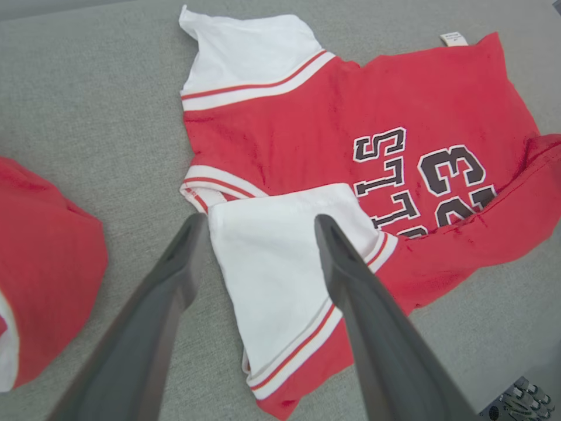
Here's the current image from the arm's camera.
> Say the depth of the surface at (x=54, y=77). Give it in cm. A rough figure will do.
Approximately 23 cm
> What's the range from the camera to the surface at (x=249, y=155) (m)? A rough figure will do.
Approximately 0.24 m
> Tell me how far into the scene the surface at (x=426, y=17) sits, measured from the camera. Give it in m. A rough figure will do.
Approximately 0.36 m
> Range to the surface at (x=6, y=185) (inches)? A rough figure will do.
Approximately 6 in
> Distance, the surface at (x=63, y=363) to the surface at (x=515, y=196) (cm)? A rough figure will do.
Approximately 41 cm
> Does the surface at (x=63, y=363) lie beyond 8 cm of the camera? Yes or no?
Yes
